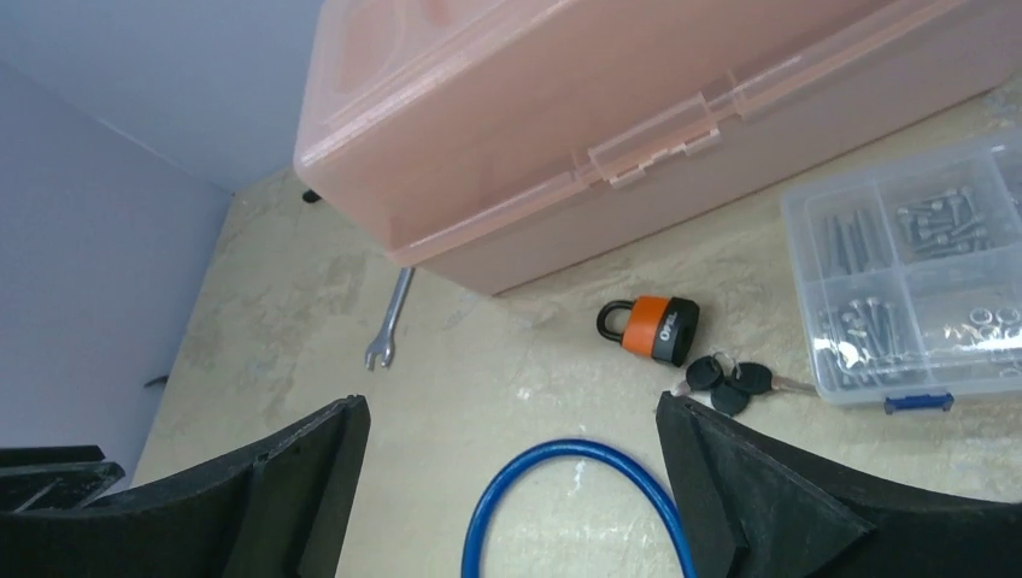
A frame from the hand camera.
Q: Is the silver spanner to the right of the lock or to the left of it, in the image?
A: left
Q: Seen from the camera, does the lock have to move closer or farther to get over to the silver spanner?
A: farther
Q: Is the lock too big across to fit between gripper fingers set to 2.8 centimetres? (yes/no)
A: Yes.
